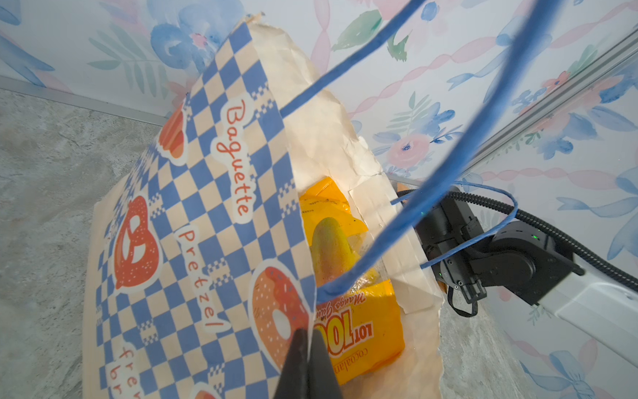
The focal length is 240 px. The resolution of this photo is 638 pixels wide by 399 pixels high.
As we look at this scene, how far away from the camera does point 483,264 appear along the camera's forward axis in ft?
0.979

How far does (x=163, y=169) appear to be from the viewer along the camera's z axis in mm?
143

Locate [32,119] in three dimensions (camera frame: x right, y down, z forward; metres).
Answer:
(-0.386, -0.102, 0.316)

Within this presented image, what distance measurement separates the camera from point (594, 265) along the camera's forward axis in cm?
25.8

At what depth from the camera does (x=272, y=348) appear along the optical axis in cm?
10.2

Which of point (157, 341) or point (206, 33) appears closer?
point (157, 341)

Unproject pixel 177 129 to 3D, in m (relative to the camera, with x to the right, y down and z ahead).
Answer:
(-0.081, -0.037, 0.137)

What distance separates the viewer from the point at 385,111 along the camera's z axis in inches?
23.04

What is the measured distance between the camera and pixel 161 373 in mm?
146

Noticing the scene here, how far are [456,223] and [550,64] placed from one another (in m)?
0.550

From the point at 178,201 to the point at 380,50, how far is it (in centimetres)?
46.0

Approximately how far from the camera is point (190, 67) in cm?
39.1

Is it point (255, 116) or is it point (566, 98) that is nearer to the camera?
point (255, 116)

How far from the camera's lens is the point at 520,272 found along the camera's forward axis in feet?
0.887

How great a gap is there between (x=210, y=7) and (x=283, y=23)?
4.10 inches

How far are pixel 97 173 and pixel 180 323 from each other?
0.307 metres

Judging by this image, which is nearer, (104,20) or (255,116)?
(255,116)
